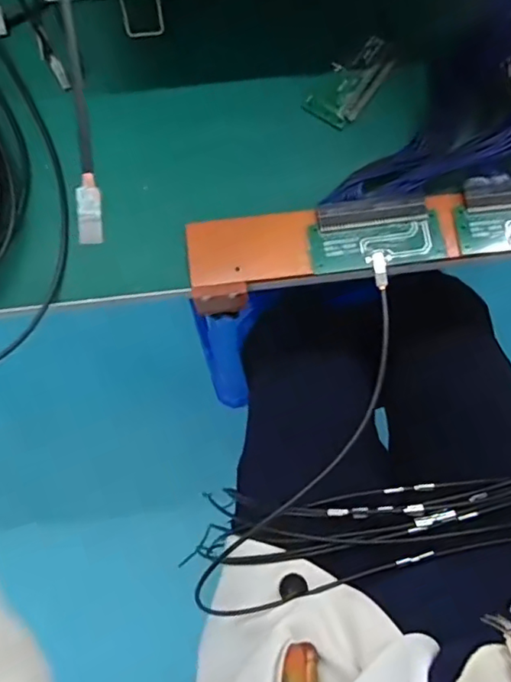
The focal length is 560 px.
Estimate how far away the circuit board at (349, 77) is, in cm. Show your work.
Edge pixels: (388, 42), (321, 121)
Actual size ≈ 8.4 cm
Size in pixels = √((388 - 321)² + (121 - 42)²) = 104 px
Distance from the camera = focal length × actual size / size in pixels = 560 × 8.4 / 104 = 45.2 cm
